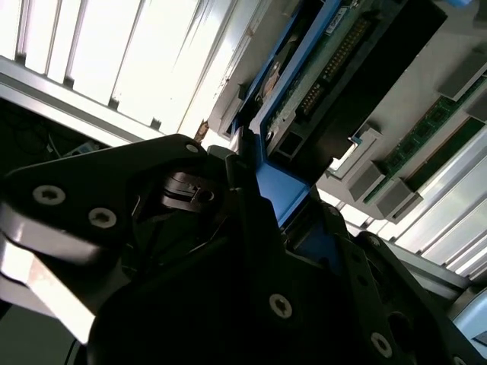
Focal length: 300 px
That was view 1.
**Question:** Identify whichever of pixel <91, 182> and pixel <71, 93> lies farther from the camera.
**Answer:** Pixel <71, 93>

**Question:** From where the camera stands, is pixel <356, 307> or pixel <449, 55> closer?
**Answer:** Pixel <356, 307>

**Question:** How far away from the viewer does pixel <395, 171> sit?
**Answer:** 25.5 centimetres

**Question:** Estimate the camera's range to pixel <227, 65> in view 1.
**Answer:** 24.5 centimetres

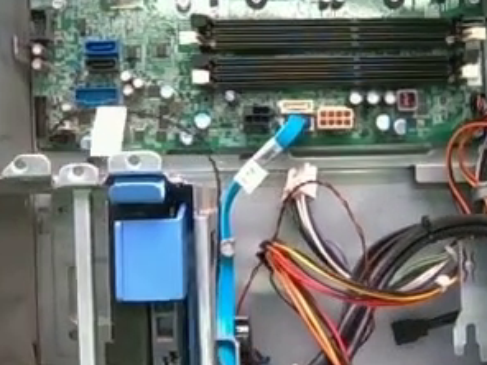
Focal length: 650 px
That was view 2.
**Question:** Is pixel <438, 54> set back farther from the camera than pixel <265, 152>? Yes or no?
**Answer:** Yes

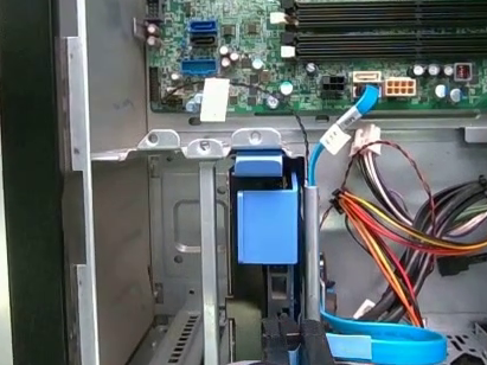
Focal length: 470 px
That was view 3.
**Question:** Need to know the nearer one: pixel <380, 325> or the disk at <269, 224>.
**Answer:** The disk at <269, 224>

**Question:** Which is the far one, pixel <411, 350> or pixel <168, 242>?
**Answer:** Pixel <168, 242>

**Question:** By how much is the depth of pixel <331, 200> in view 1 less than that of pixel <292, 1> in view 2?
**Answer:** 4.6 centimetres

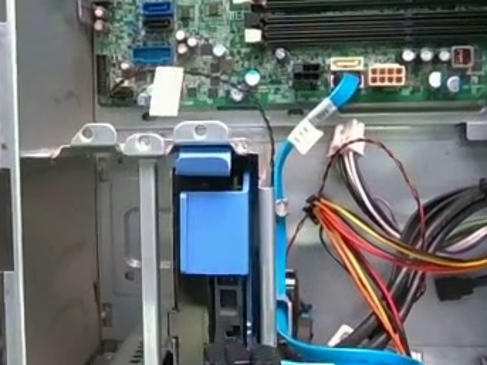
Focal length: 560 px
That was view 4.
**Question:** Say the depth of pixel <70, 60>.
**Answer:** 28.1 centimetres

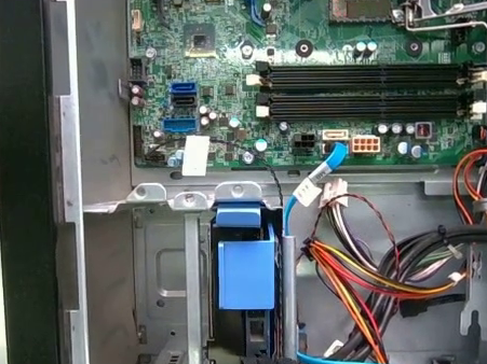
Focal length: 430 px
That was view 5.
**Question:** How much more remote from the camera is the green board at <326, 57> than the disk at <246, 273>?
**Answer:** 14.0 centimetres

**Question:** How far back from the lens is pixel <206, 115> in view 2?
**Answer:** 34.6 centimetres

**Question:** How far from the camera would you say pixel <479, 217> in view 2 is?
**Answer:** 29.5 centimetres

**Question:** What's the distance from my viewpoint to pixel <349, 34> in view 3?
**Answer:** 28.8 centimetres

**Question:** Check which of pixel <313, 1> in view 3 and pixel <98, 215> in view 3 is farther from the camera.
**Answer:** Pixel <313, 1> in view 3

